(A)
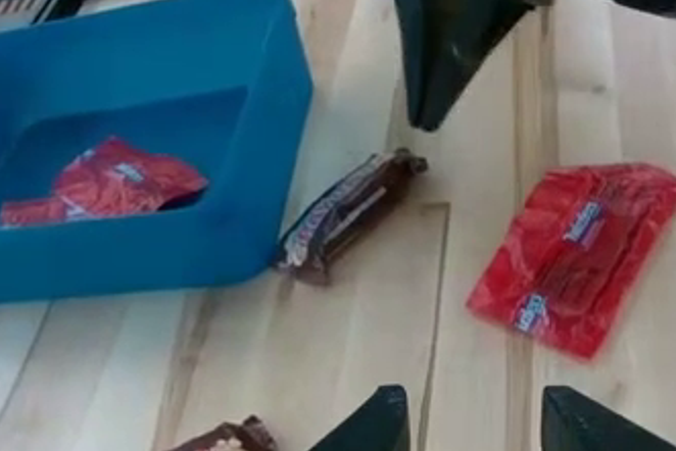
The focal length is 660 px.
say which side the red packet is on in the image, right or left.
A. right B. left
A.
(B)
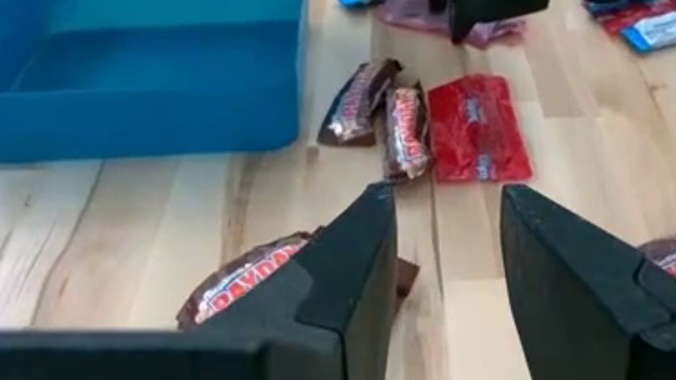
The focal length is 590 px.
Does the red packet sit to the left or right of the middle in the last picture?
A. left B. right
B.
